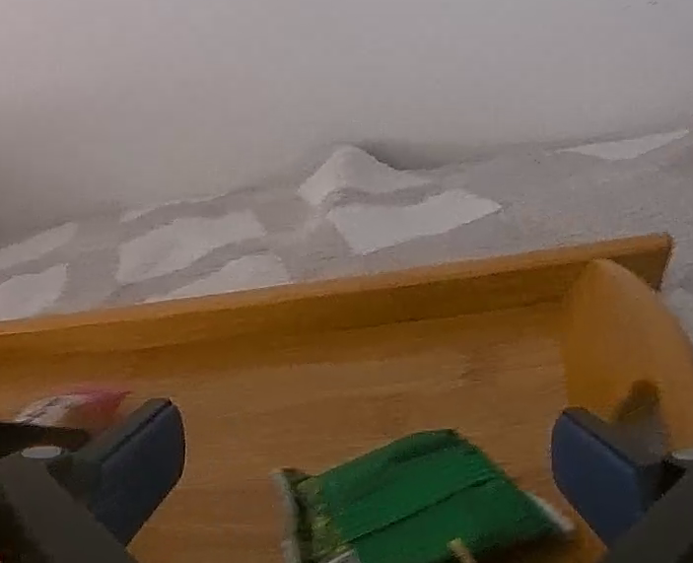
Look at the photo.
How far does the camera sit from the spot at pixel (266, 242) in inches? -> 16.1 in
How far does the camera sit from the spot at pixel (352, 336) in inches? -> 10.7 in
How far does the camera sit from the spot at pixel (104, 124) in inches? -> 21.9 in
